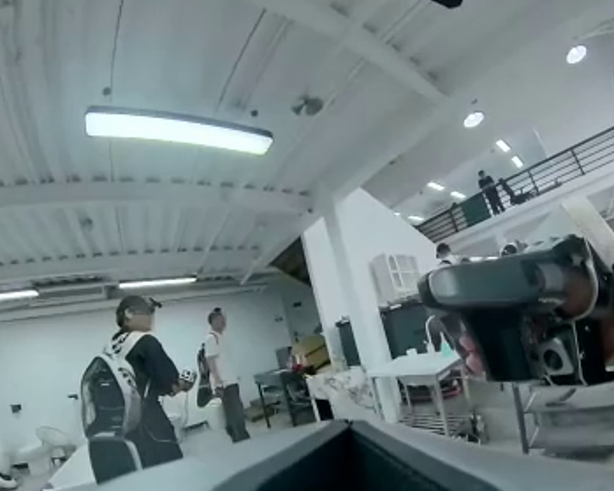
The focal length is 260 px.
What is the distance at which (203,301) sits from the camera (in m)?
4.869

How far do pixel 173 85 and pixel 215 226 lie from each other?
202.0 cm

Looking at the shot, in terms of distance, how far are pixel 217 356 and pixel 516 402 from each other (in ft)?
9.894

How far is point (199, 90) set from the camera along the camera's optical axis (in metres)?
1.653

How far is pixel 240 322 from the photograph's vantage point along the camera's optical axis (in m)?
4.988

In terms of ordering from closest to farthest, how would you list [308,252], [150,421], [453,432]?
[150,421]
[453,432]
[308,252]

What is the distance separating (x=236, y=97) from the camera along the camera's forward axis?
5.847ft

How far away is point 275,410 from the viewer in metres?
3.967

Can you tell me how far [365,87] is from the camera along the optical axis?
187.6 centimetres

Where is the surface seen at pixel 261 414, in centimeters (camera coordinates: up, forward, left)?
(-279.8, 392.5, 84.4)

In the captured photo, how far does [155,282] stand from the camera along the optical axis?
3717 millimetres

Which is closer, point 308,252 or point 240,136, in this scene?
point 240,136

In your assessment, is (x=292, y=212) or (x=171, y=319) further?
(x=171, y=319)

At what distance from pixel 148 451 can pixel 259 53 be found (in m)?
2.335

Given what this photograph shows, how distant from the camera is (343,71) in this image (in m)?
1.727

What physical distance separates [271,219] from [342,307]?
1492 millimetres

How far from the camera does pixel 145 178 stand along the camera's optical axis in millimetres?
2283

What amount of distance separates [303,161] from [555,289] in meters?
2.641

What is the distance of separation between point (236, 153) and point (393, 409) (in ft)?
9.045

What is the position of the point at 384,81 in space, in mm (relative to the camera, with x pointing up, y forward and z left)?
(1256, 1845, -544)

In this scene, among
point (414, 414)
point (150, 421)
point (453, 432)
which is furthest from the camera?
point (414, 414)

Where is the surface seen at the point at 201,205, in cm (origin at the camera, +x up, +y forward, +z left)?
(40.2, 254.6, 101.3)

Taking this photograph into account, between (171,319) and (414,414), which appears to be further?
(171,319)
